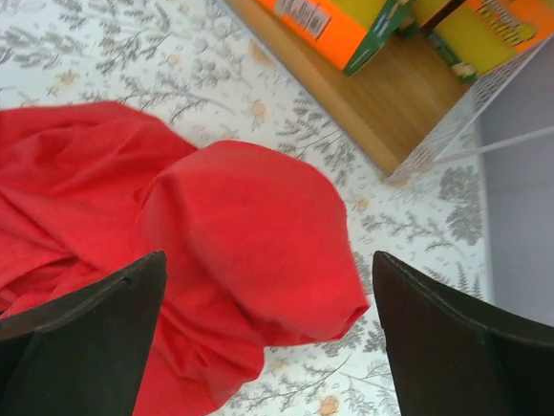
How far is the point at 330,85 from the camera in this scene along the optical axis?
15.04 inches

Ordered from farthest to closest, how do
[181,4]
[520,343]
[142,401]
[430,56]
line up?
[430,56], [181,4], [142,401], [520,343]

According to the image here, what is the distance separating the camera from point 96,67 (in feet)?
1.11

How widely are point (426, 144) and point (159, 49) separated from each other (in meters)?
0.28

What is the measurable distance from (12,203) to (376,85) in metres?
0.35

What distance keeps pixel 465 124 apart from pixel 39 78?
1.235 feet

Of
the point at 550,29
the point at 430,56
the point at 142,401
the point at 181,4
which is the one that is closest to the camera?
the point at 142,401

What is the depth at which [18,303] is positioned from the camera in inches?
10.67

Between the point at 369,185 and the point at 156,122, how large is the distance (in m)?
0.22

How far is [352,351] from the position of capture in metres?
0.38

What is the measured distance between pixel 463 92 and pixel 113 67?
370 mm

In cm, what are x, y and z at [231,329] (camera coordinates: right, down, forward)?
(-3.3, 8.8, 26.9)

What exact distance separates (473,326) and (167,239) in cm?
21.2

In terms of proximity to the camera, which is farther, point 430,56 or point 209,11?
point 430,56

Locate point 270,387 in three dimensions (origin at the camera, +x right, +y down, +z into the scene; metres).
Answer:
(-0.006, 0.170, 0.352)

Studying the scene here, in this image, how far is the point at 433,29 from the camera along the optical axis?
40.5cm

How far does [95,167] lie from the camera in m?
0.29

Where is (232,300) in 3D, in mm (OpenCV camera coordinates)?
(-32, 66, 267)

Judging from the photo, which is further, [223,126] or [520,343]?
[223,126]

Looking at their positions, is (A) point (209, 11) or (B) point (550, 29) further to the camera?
(A) point (209, 11)

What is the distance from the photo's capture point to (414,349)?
0.10m

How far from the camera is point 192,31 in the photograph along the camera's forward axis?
365mm

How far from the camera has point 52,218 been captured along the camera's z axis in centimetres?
27.3
